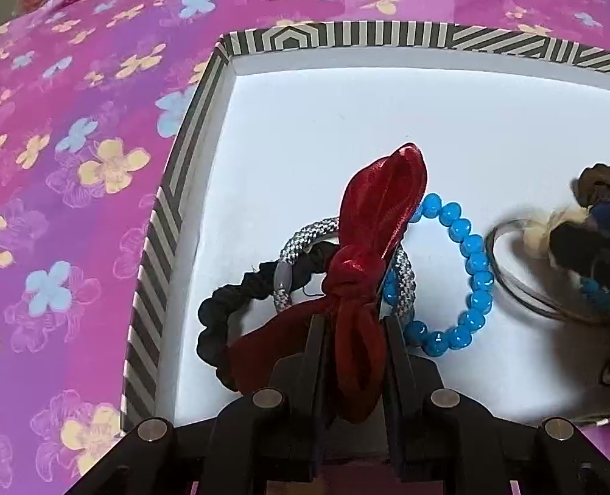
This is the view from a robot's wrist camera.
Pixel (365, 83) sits two hundred fifteen millimetres from the camera.
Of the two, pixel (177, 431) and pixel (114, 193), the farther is pixel (114, 193).
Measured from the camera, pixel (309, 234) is one hundred fifty-two millimetres away.
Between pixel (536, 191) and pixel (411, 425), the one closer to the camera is pixel (411, 425).
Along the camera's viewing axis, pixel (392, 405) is seventy-nine millimetres out.
